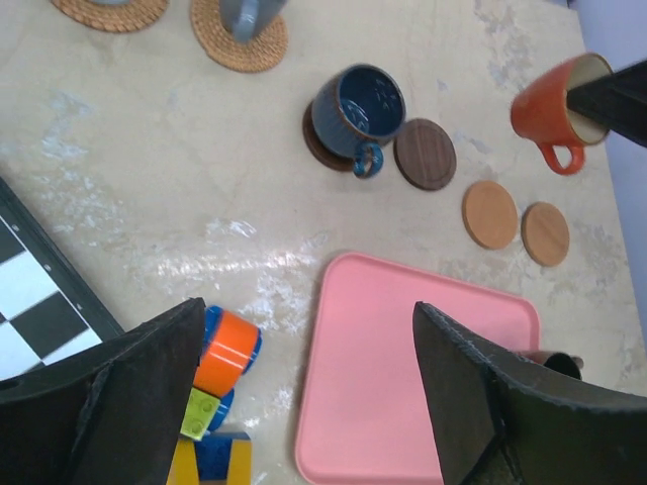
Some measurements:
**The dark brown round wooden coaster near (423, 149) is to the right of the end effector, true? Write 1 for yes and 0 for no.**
1

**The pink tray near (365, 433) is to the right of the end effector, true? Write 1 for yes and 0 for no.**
1

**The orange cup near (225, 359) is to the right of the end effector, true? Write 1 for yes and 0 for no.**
0

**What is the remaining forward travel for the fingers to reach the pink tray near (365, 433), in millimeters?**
39

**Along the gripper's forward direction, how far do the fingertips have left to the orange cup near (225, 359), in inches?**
2.0

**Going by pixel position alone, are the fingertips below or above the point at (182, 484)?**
above

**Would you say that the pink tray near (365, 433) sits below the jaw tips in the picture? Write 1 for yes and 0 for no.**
1

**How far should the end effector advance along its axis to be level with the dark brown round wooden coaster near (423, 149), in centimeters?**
31.9

